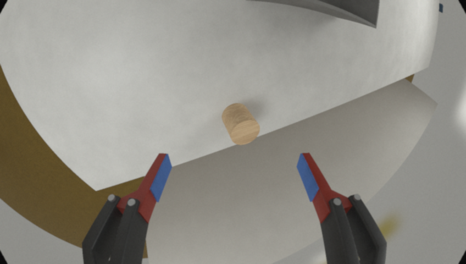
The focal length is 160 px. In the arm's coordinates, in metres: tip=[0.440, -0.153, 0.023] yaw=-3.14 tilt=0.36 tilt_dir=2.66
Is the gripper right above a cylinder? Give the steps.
Cylinder: at (240, 124)
Where the gripper would land: (203, 88)
Offset right in the image ~ 0.034 m
Offset up in the image ~ -0.033 m
Image right, in the arm's axes = (cos(yaw), sin(yaw)) = (cos(-3.14), sin(-3.14)) = (-1.000, -0.002)
Image up, in the arm's axes = (-sin(yaw), cos(yaw)) = (0.002, -1.000)
Move = offset right * image right + offset up * image up = 0.034 * (-1.000, -0.002) + (-0.033) * (0.002, -1.000) = (-0.034, 0.033) m
Target = tip + move = (0.440, -0.153) + (-0.034, 0.033) = (0.406, -0.120) m
Distance to move = sqrt((-0.034)**2 + 0.033**2) = 0.047 m
Lined up (within 0.02 m)? 0.047 >= 0.02, so no
